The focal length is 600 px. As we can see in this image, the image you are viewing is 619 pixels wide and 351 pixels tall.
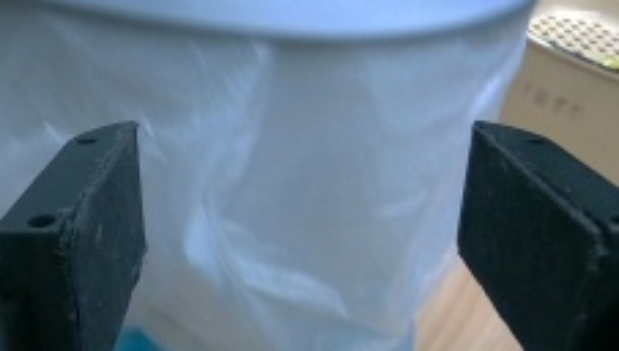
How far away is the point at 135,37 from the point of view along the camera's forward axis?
112mm

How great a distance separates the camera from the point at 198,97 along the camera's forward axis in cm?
11.8

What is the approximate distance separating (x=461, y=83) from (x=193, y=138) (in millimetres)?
57

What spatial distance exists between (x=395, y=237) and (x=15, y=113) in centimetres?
9.2

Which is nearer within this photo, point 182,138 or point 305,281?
point 182,138

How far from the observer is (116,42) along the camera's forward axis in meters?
0.114

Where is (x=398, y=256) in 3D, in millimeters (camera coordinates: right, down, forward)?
(21, 20, 146)

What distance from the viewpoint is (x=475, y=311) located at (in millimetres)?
377

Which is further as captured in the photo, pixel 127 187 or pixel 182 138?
pixel 182 138

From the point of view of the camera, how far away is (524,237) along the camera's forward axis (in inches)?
3.67

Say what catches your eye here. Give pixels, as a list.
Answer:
- clear plastic bag (231,168)

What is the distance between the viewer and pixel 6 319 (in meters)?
0.068

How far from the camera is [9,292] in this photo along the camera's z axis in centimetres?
7.3

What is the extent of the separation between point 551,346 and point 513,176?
2.6 cm

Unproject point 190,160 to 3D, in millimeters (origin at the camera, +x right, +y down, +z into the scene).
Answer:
(-25, -3, 125)

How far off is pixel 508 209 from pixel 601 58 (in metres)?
0.378

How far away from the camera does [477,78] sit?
0.131m

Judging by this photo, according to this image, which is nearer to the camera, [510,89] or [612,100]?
[612,100]
